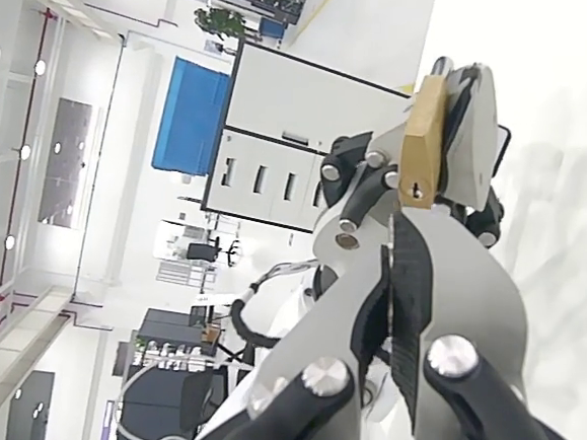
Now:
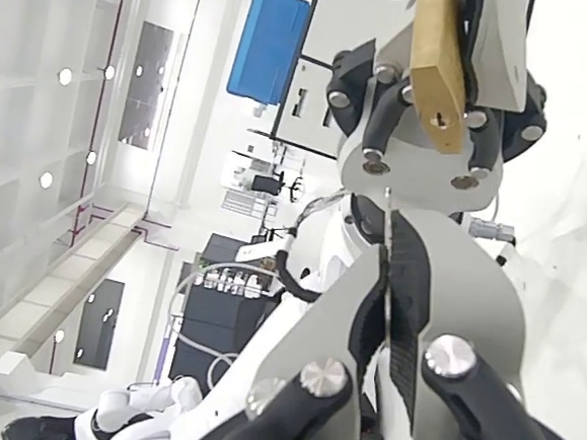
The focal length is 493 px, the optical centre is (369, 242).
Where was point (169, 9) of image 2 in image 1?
[86, 84]
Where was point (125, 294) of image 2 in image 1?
[56, 385]
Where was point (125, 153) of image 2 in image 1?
[46, 234]
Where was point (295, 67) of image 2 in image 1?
[220, 137]
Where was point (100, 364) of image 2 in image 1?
out of view
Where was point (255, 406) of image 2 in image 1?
on the gripper
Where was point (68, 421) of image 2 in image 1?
out of view
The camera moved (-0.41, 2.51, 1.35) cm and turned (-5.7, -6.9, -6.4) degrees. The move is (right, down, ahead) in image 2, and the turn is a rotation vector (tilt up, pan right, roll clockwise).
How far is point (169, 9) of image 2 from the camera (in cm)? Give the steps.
Match in image 1: (86, 84)
Lens distortion: too large to triangulate
Estimated depth ≈ 542.8 cm
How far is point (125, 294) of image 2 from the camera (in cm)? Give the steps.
Match in image 1: (56, 385)
Lens distortion: too large to triangulate
Estimated depth ≈ 543.4 cm
